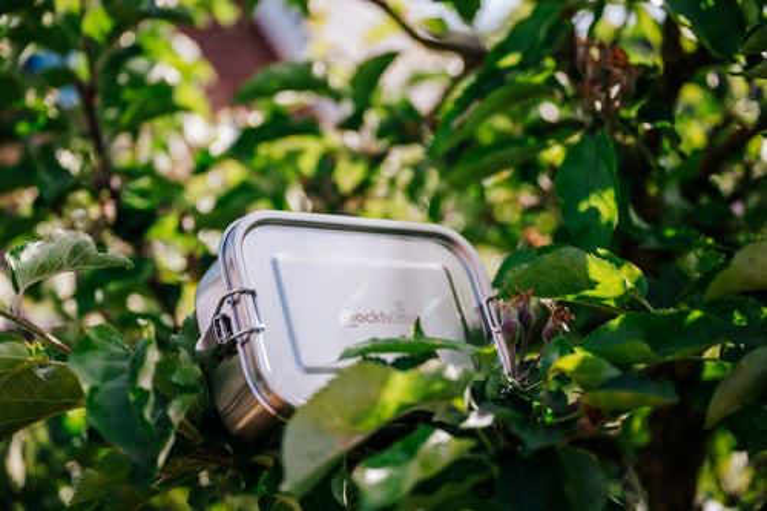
Give me the depth of the green leaf seen at (361, 416). I need it in inches. No need to be exact. Number only.
19

Work out which of the spot at (626, 396) and the stainless steel lunch box seen at (327, 304) is closer to the camera.
spot at (626, 396)

how far is the metal latch clasp seen at (226, 326) from the green leaf seen at (361, 416) in real life
I need it in inches. No need to be exact. Number only.
5

distance camera the metal latch clasp seen at (226, 326)
I need it in inches. No need to be exact. Number only.
22

What's the camera's distance to the spot at (664, 342)? I need it in inches. No need to be exact. Number only.
21

What's the range from the camera to the spot at (324, 416)? I need it in inches. No need to be exact. Number only.
19

Measure how far the spot at (664, 342) and the stainless steel lunch box seen at (327, 304) are from each other. I need it in inches. No need to be exact. Number only.
7

